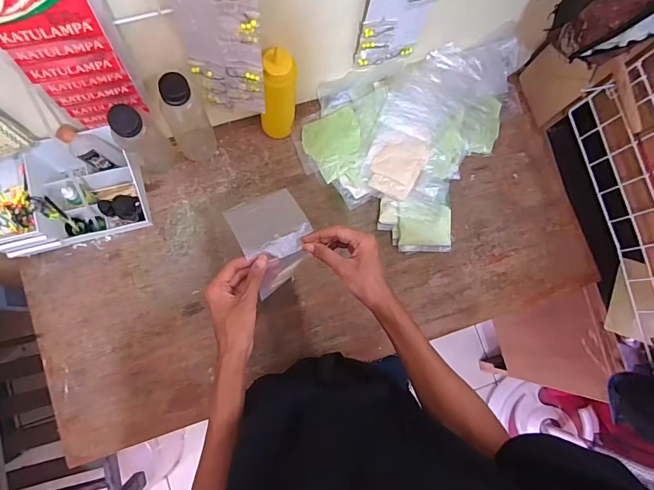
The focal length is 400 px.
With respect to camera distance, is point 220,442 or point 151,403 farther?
point 151,403

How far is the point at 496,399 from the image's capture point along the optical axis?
1.44 metres

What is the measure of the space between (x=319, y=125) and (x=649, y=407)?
742mm

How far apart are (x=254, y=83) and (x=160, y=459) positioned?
3.573 feet

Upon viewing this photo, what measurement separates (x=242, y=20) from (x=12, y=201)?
451mm

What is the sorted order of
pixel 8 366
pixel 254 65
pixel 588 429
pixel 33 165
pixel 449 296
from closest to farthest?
1. pixel 254 65
2. pixel 33 165
3. pixel 449 296
4. pixel 8 366
5. pixel 588 429

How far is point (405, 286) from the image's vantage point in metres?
0.75

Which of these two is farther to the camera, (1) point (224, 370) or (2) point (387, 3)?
(2) point (387, 3)

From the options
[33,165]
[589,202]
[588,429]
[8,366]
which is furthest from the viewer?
[588,429]

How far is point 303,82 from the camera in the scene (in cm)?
73.2

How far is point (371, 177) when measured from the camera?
745mm

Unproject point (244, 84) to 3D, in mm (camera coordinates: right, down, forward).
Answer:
(-119, -226, 576)

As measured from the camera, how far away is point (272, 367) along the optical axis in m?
0.68

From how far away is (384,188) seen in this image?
741 mm

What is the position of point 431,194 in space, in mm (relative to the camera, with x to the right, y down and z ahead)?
(189, -92, 746)

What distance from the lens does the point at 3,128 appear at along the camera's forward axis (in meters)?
0.52

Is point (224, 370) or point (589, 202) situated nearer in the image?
point (224, 370)

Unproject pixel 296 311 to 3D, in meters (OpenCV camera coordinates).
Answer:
(-0.055, 0.120, 0.707)

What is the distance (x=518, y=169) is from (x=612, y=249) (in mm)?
258

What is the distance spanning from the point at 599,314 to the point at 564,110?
1.441 feet

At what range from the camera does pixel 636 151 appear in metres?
0.72

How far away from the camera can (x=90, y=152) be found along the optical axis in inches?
24.63

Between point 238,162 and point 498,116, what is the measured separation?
506mm
